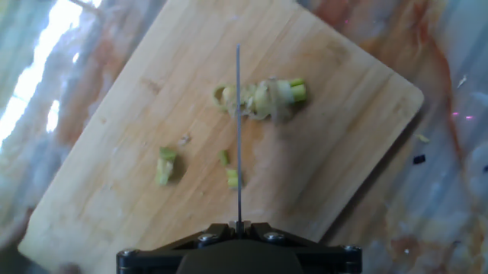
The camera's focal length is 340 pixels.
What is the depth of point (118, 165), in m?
0.317
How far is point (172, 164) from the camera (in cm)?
30.8
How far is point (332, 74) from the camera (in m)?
0.304
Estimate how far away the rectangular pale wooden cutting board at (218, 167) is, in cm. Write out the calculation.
Real size ≈ 23.4 cm
Edge pixels: (107, 95), (322, 234)
Apparent size = sqrt((322 - 107)^2 + (234 - 95)^2) = 256 px
Distance = focal length * real size / apparent size = 340 * 23.4 / 256 = 31.1 cm
